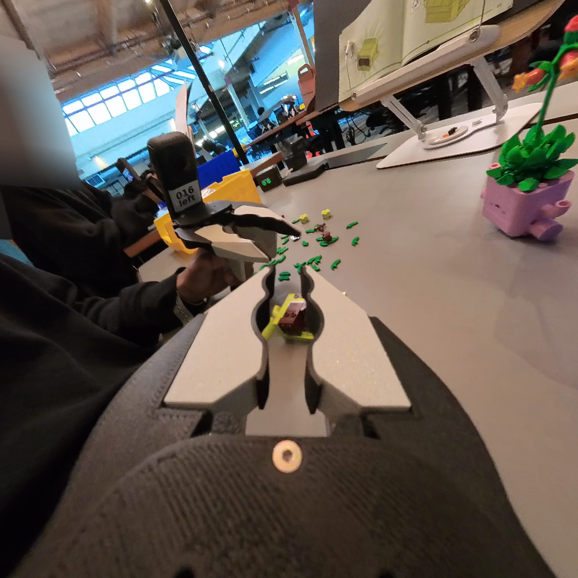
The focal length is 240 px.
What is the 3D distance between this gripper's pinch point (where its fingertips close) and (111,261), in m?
0.924

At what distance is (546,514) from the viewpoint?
0.100 m

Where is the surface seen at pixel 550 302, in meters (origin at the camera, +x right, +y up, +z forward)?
(0.174, -0.009, 0.161)

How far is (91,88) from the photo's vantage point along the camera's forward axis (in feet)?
15.517

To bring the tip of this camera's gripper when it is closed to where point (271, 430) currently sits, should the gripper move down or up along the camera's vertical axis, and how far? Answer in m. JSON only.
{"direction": "down", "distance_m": 0.120}

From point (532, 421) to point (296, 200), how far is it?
0.587 meters

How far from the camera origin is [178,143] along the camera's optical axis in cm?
25.4

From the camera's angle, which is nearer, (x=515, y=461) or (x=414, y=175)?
(x=515, y=461)

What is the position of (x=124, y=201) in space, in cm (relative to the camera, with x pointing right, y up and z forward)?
(-59.2, 31.3, 87.2)

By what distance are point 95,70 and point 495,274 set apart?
7300mm

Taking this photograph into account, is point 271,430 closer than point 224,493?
No

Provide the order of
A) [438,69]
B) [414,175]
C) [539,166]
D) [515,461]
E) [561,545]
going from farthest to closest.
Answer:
[414,175]
[438,69]
[539,166]
[515,461]
[561,545]

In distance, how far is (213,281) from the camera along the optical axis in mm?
335

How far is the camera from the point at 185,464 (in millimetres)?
49

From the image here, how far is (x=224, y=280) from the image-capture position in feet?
1.126

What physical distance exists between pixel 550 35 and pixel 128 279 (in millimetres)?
2766

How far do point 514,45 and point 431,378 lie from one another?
4285 millimetres

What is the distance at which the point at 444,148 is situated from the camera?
16.85 inches

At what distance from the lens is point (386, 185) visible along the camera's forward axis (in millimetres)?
432

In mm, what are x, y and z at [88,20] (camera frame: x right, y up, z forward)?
(-3357, 4496, 4063)

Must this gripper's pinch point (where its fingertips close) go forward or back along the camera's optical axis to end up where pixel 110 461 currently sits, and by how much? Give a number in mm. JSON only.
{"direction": "back", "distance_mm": 100}

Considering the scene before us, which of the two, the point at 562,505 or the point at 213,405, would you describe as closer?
the point at 213,405

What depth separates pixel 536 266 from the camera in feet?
0.609

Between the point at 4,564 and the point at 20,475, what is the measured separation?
1.78 inches

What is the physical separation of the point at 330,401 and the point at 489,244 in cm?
24.2

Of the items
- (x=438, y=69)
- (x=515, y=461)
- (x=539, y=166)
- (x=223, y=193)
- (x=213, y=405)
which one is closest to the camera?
(x=213, y=405)

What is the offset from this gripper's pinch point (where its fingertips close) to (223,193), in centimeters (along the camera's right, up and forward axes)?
(-17.6, 24.4, 50.0)
